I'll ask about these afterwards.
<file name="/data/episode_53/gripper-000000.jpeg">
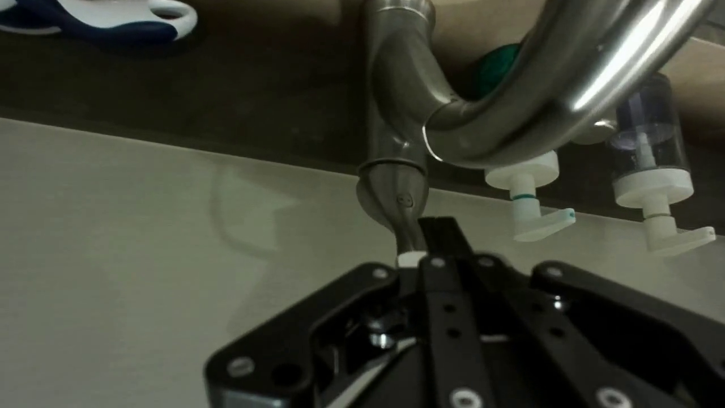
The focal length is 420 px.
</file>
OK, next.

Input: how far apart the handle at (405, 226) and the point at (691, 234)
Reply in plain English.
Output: Measured in 3D, the distance from the handle at (405, 226) to the point at (691, 234) is 24.0 cm.
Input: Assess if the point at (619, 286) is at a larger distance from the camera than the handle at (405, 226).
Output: no
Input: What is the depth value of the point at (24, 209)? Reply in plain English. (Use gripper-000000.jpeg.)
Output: Relative to the camera, the point at (24, 209) sits at a depth of 31.1 cm.
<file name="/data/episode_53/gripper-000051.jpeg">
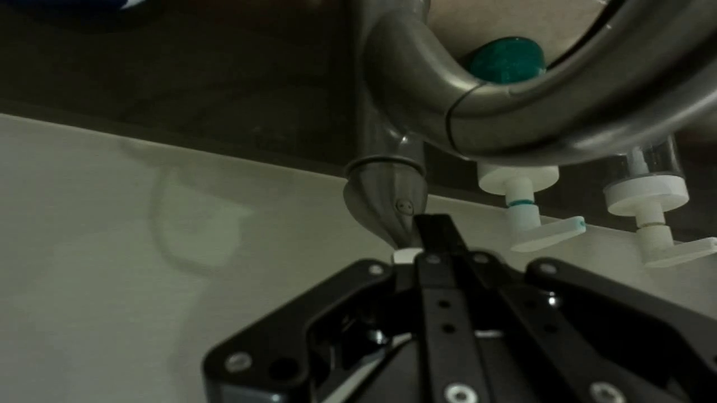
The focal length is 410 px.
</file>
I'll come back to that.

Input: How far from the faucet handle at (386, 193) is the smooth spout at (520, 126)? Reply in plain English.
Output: As the crow flies, the smooth spout at (520, 126) to the faucet handle at (386, 193) is 10.7 cm.
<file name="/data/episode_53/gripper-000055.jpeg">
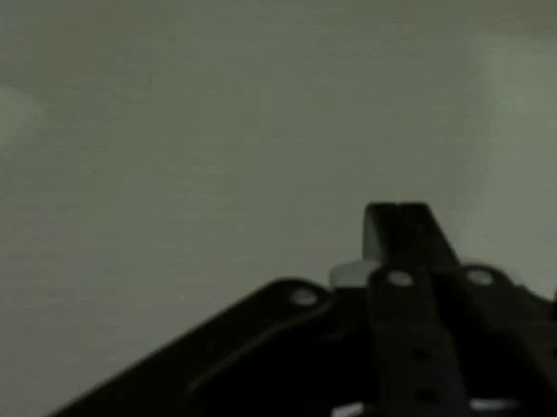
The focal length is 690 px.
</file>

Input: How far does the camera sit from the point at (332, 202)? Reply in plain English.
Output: From the look of it, the point at (332, 202) is 33.3 cm from the camera.
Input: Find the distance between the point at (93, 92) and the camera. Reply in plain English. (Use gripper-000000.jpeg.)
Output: The range from the camera to the point at (93, 92) is 32.9 cm.
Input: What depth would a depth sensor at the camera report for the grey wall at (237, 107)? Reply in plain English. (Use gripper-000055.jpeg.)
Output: The photo places the grey wall at (237, 107) at a depth of 31.0 cm.
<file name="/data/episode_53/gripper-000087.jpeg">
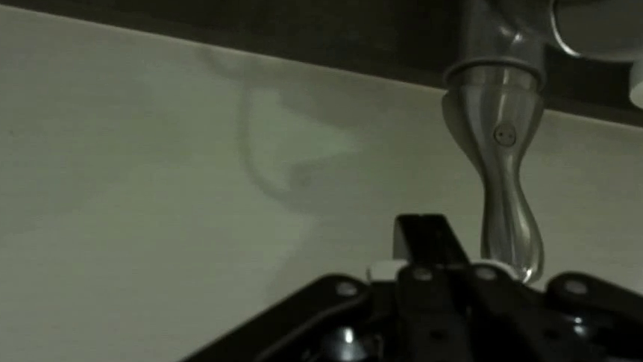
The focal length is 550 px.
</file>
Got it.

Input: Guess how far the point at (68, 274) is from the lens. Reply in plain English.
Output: The point at (68, 274) is at a depth of 34.4 cm.
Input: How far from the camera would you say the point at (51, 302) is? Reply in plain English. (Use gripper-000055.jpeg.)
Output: Relative to the camera, the point at (51, 302) sits at a depth of 27.2 cm.
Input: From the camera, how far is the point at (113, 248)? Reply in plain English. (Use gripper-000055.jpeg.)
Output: In camera coordinates, the point at (113, 248) has a depth of 28.3 cm.
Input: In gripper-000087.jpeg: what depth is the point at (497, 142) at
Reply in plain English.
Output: From the look of it, the point at (497, 142) is 25.5 cm from the camera.
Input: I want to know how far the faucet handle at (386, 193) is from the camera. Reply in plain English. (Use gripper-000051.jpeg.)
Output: The camera is separated from the faucet handle at (386, 193) by 22.5 cm.
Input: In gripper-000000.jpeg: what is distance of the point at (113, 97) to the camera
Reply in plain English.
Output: The depth of the point at (113, 97) is 33.3 cm.
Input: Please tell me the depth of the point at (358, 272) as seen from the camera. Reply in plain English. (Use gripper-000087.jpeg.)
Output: The camera sees the point at (358, 272) at a depth of 35.9 cm.
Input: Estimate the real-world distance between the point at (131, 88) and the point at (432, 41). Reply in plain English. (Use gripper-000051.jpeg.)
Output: The vector from the point at (131, 88) to the point at (432, 41) has a length of 21.1 cm.
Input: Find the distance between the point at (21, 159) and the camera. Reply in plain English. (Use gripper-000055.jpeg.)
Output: From the look of it, the point at (21, 159) is 26.6 cm from the camera.
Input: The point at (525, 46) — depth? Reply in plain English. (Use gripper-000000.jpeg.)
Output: The distance from the camera to the point at (525, 46) is 13.2 cm.
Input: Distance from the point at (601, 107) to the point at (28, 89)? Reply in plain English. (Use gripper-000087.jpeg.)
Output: Going straight from the point at (28, 89) to the point at (601, 107) covers 38.1 cm.
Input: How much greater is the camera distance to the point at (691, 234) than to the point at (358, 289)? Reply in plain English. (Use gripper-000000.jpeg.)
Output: The distance from the camera to the point at (691, 234) exceeds that to the point at (358, 289) by 21.5 cm.
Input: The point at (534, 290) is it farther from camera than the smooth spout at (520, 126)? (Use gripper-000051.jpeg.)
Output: no
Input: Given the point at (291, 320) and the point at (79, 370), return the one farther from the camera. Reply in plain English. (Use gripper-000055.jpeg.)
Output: Between the point at (291, 320) and the point at (79, 370), the more distant from the lens is the point at (79, 370).
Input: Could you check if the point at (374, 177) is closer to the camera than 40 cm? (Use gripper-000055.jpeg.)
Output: yes
